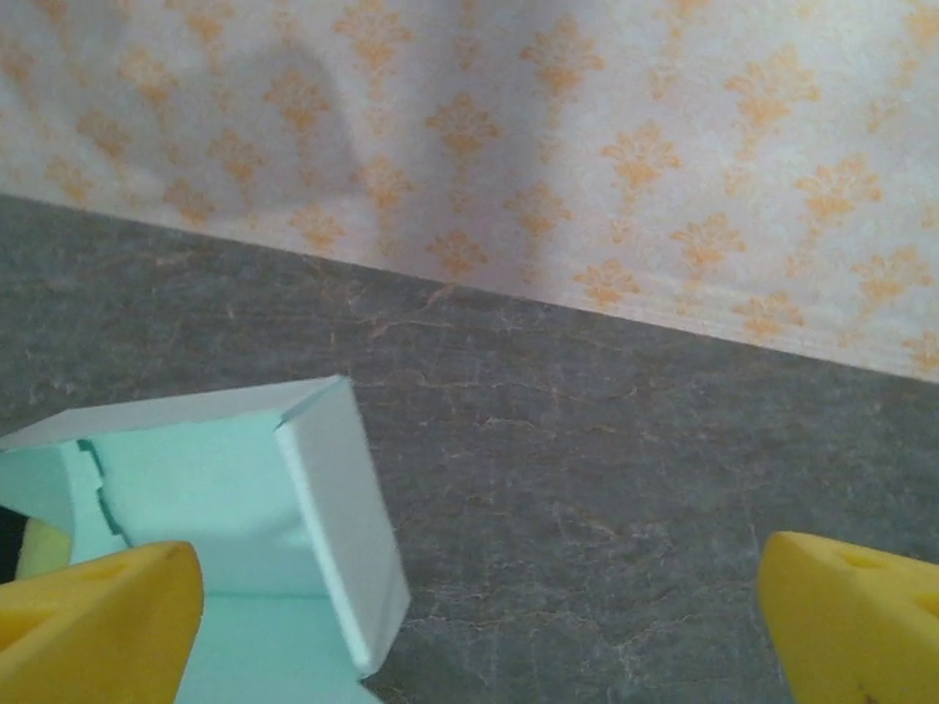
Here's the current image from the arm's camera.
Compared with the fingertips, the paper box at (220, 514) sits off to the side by 10.8 cm to the left.
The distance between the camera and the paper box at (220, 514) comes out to 24.1 cm.
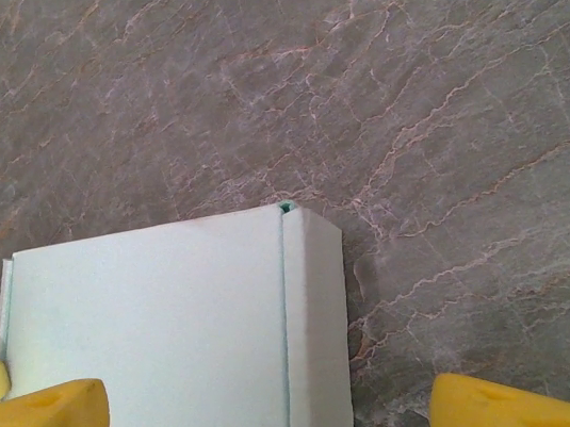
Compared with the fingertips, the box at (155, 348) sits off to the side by 3.7 cm to the left.
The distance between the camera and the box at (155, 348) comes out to 13.8 cm.
